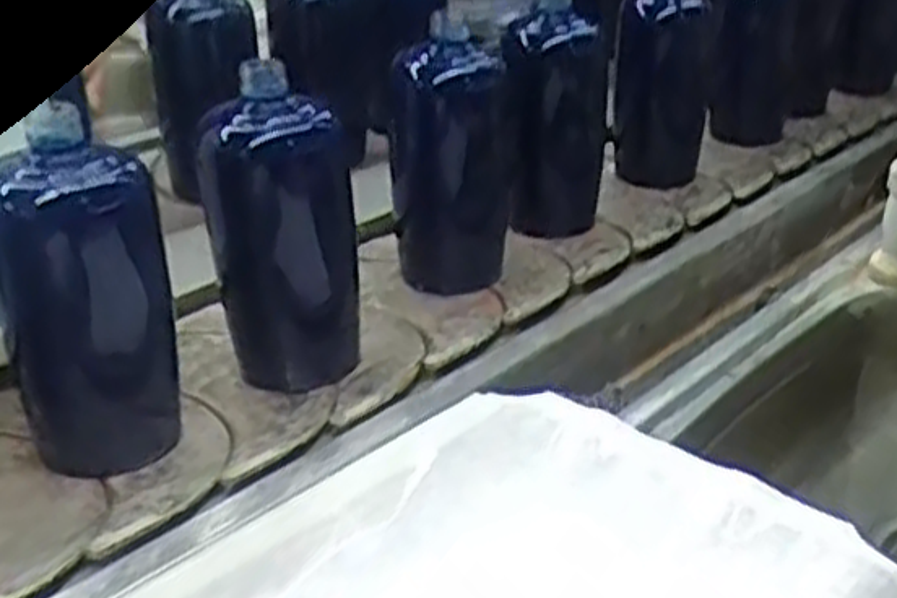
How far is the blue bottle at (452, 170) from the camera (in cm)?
82.5
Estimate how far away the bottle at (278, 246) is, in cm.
68.6
